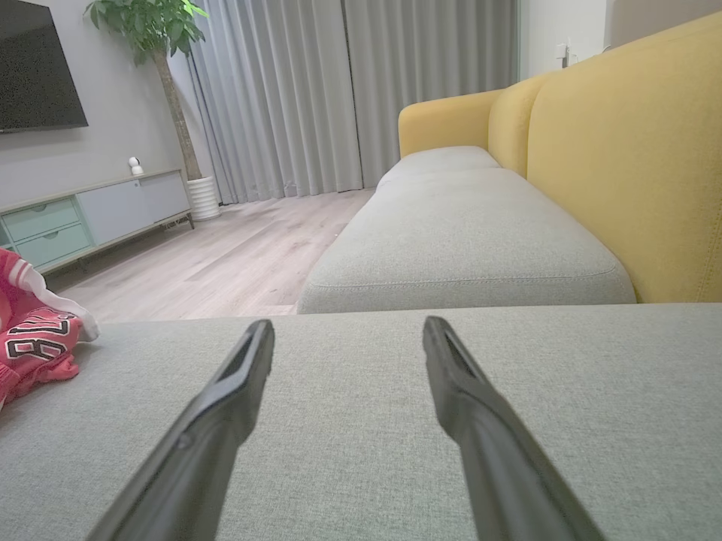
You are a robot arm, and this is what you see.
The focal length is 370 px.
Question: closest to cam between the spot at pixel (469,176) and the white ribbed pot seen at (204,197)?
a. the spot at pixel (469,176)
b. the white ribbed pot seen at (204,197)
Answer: a. the spot at pixel (469,176)

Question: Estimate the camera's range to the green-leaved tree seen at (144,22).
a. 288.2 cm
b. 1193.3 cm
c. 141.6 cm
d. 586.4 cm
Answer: a. 288.2 cm

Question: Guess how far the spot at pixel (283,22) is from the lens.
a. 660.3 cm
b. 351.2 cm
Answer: b. 351.2 cm

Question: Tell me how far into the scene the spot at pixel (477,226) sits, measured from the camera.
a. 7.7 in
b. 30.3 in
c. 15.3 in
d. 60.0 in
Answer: b. 30.3 in

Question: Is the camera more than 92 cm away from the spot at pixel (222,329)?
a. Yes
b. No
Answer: b. No

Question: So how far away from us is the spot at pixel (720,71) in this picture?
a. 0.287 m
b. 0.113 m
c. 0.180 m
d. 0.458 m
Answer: d. 0.458 m

